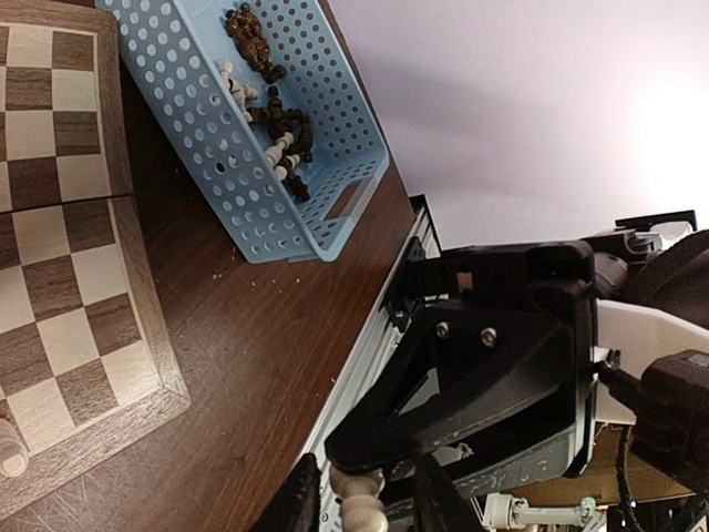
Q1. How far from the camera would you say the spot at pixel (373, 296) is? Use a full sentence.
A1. From the lens, the spot at pixel (373, 296) is about 52.2 cm away.

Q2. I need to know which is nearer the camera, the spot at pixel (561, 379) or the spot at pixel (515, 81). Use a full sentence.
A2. Checking the spot at pixel (561, 379) against the spot at pixel (515, 81), the one with less depth is the spot at pixel (561, 379).

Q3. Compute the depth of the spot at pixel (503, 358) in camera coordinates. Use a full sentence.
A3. Relative to the camera, the spot at pixel (503, 358) sits at a depth of 10.3 cm.

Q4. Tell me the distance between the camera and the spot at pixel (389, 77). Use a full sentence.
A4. The distance from the camera to the spot at pixel (389, 77) is 63.2 cm.

